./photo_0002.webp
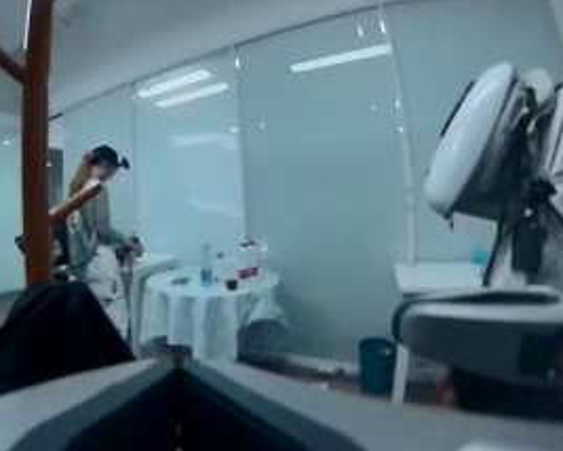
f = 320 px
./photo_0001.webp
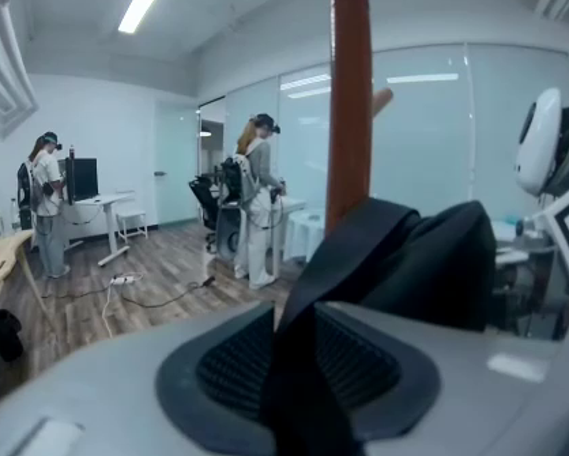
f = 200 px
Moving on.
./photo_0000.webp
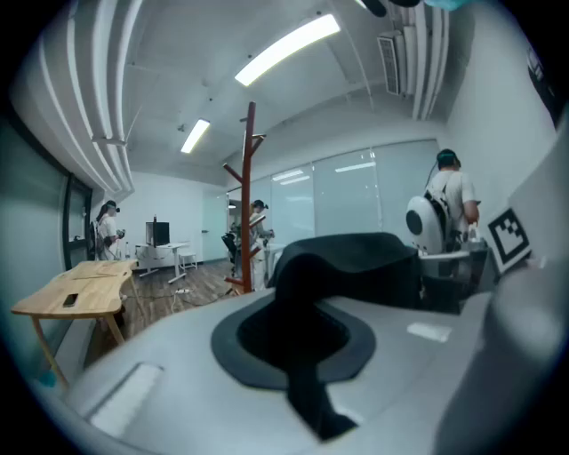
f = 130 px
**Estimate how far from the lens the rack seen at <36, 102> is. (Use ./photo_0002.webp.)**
0.9 feet

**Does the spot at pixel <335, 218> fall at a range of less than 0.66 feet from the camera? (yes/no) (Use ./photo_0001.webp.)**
yes

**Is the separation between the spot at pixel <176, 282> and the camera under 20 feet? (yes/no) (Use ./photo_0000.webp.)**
yes

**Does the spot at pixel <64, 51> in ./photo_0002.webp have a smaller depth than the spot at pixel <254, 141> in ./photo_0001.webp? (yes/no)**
no

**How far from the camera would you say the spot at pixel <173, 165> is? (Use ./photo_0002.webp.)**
8.5 feet

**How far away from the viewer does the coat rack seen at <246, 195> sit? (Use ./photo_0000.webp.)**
1.6 feet

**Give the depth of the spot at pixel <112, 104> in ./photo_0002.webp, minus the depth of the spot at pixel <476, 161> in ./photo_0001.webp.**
4.6 feet

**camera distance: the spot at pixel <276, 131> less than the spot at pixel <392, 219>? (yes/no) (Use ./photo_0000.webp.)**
no

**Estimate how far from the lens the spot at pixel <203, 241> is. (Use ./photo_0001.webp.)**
10.5 feet

